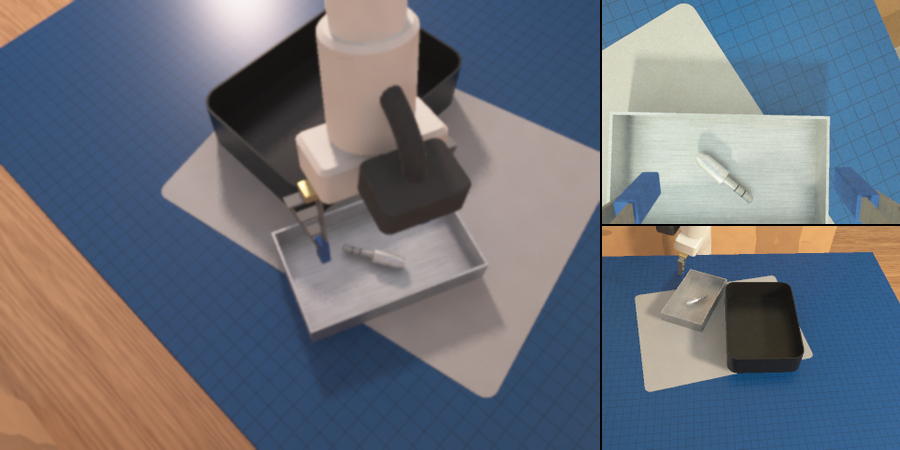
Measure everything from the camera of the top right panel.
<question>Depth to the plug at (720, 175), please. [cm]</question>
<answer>about 17.7 centimetres</answer>
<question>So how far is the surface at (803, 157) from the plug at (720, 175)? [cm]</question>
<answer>about 7.4 centimetres</answer>
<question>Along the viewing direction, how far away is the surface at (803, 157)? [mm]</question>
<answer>about 194 millimetres</answer>
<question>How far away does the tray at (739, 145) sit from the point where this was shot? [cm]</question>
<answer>about 19.1 centimetres</answer>
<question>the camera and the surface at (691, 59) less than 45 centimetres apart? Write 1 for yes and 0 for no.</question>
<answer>1</answer>
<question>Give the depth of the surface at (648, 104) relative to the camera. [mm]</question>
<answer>about 190 millimetres</answer>
